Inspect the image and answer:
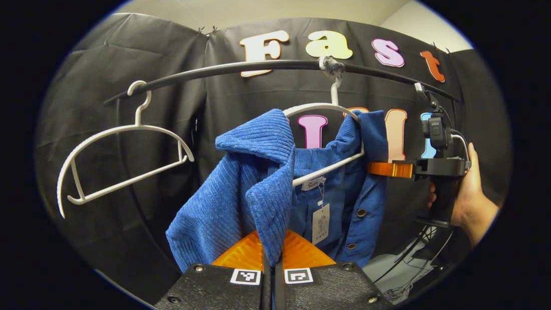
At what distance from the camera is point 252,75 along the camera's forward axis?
0.673 m

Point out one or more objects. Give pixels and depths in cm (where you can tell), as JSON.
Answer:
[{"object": "white hanger", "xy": [325, 108]}, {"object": "black rail", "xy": [232, 69], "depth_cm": 18.4}, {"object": "blue ribbed garment", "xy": [257, 181]}]

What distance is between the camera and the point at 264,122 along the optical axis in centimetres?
11.9

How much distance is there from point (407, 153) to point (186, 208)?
791mm

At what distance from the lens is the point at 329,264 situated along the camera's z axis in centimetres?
7.5

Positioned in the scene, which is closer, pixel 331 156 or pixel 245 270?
pixel 245 270

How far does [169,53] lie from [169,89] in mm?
235

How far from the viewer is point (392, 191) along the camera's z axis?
581 millimetres

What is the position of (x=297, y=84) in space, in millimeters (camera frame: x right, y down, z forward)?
(100, -355, 640)

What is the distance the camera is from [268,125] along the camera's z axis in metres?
0.118

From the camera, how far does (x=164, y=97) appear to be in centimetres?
55.1

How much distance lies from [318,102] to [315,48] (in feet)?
1.083

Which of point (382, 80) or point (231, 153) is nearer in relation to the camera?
point (231, 153)

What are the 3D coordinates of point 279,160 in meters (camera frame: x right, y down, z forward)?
(0.003, 0.004, 0.111)

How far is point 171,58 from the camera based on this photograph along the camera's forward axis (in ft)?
1.732

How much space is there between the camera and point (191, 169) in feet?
2.375

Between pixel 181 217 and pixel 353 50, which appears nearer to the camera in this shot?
pixel 181 217

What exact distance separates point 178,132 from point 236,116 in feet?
0.949
